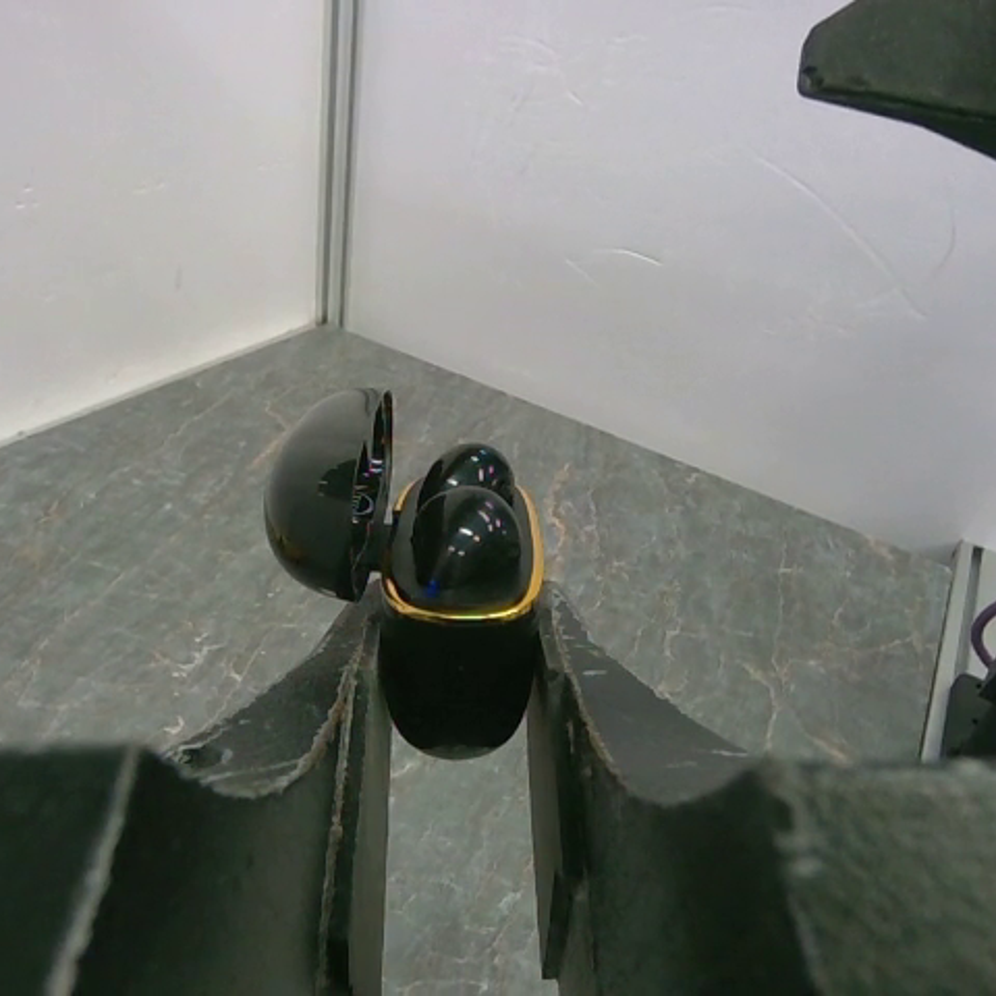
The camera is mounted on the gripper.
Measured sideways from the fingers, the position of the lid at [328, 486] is 0.018 meters left.
